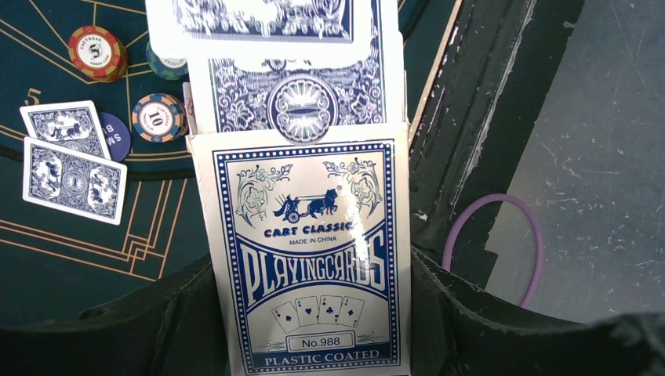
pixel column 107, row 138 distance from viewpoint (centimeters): 30.0
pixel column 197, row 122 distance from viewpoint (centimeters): 9.7
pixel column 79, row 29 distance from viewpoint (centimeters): 27.6
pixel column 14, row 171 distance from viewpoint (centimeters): 30.5
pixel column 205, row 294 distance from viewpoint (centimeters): 9.6
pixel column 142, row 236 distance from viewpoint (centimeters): 32.5
